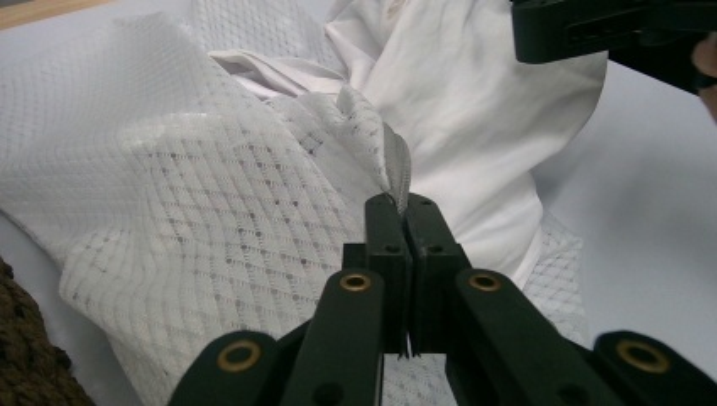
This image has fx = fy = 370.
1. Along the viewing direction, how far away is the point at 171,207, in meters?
The camera is 0.169 m from the point at 171,207.
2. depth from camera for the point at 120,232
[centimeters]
That's 17.2 cm.
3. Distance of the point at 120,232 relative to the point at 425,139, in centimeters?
It comes to 15.5 cm.
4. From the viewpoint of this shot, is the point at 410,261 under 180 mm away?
yep
